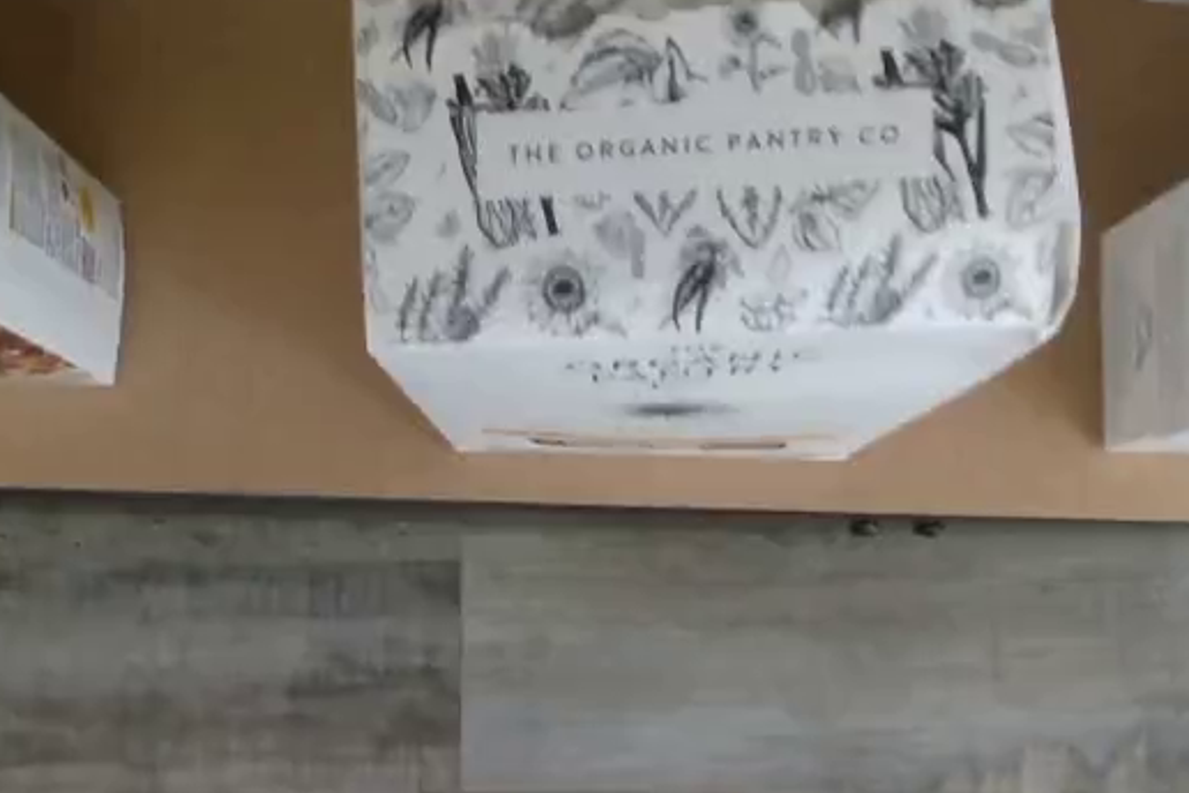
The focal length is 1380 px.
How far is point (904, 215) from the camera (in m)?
0.23
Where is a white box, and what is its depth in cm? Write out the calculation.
Location: (1171, 261)
Endpoints: (1170, 192), (1170, 450)
Size in pixels = 450 - 192 = 258 px
True size ~ 6.8 cm
Distance = focal length * true size / size in pixels = 1380 * 6.8 / 258 = 36.4 cm
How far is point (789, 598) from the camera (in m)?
0.49
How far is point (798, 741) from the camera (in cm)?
48.6
